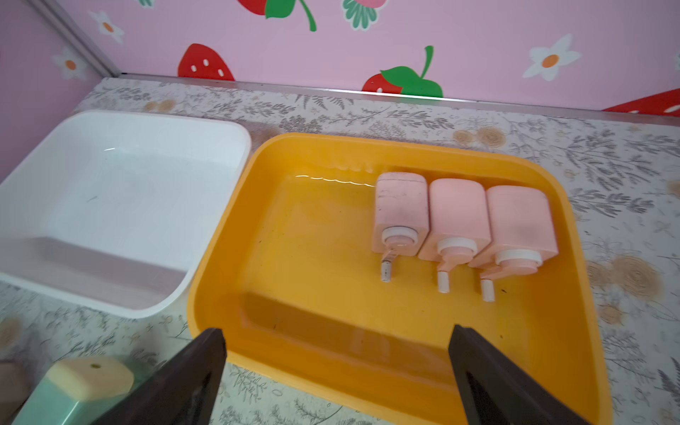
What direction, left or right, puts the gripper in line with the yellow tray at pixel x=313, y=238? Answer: left
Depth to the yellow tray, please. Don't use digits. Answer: thirty-two centimetres
